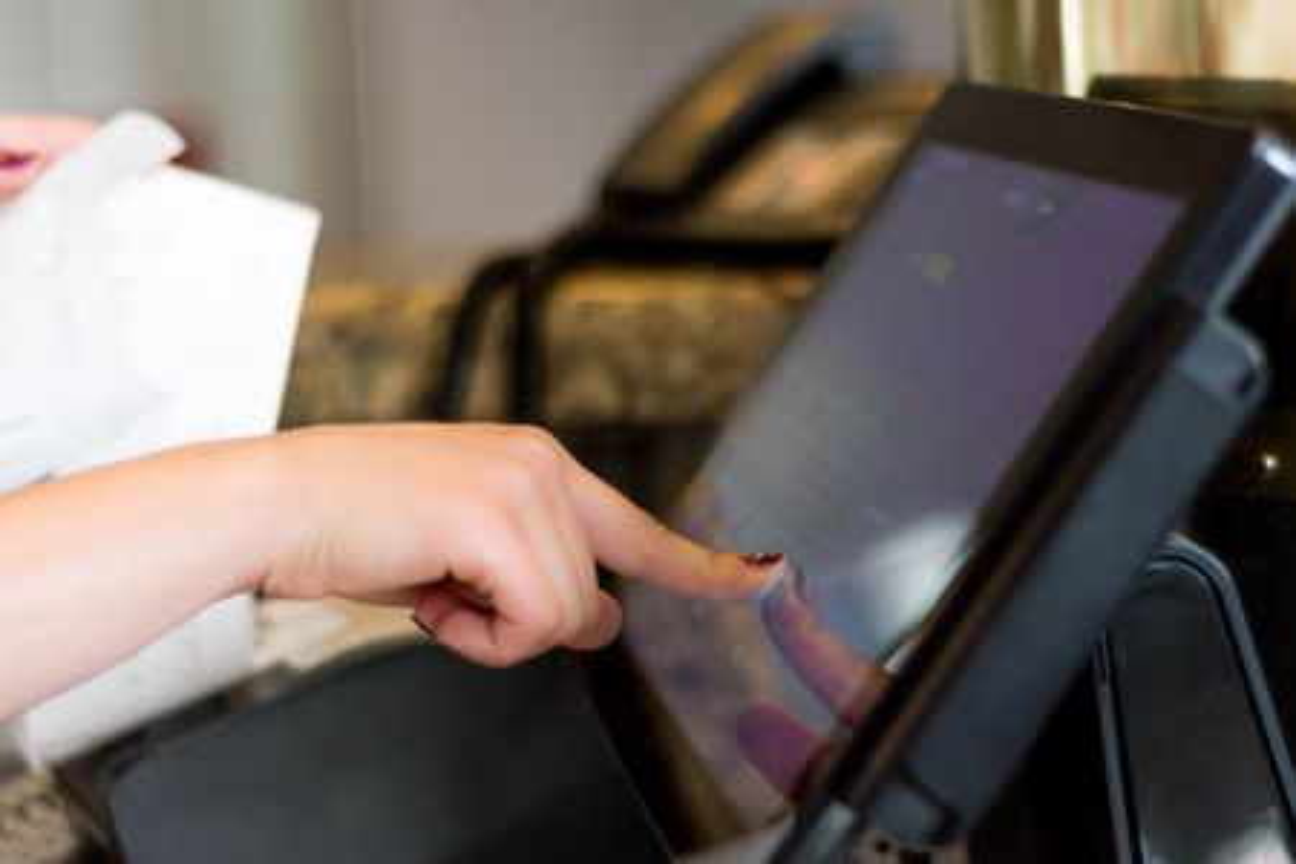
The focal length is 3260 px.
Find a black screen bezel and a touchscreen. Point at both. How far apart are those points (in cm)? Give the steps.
Black screen bezel: at (1110, 355), depth ~ 107.2 cm
Touchscreen: at (885, 450), depth ~ 121.6 cm
Offset in the image plane ~ 7.1 cm
Depth offset = 121.6 - 107.2 = 14.4 cm
Total distance = sqrt(offset in the image plane**2 + depth offset**2) = sqrt(7.1**2 + 14.4**2) = 16.1 cm
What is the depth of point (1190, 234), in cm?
106.1
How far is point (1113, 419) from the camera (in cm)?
105.0
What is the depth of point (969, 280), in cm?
122.5
